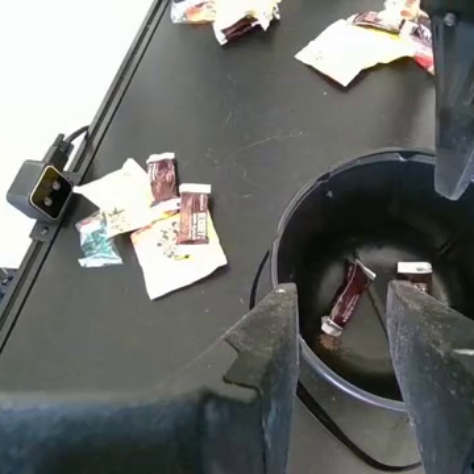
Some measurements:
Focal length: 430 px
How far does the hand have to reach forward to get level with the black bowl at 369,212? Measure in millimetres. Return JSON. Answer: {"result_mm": 259}
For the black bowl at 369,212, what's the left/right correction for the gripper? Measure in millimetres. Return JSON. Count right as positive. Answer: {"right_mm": 50}
